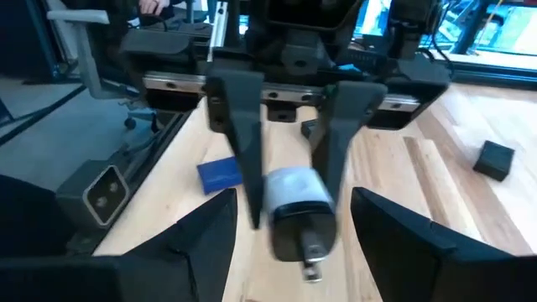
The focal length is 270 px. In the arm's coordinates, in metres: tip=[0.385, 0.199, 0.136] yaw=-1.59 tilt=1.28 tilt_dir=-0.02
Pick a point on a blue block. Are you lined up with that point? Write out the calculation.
Blue block: pixel (221, 176)
Spot straight below the gripper: (299, 203)
Gap right in the image: about -0.068 m
Gap up in the image: about 0.142 m
Image right, in the arm's axes = (cos(yaw), sin(yaw)) = (cos(-1.59), sin(-1.59)) = (-0.019, -1.000)
Image up, in the arm's axes = (-sin(yaw), cos(yaw)) = (1.000, -0.019)
Move = gap right * image right + gap up * image up = -0.068 * (-0.019, -1.000) + 0.142 * (1.000, -0.019) = (0.143, 0.065) m
Target = tip + move = (0.385, 0.199) + (0.143, 0.065) = (0.528, 0.264) m
Distance to move = sqrt(0.143^2 + 0.065^2) = 0.157 m
Lined up (within 0.02 m)? 0.157 >= 0.02, so no
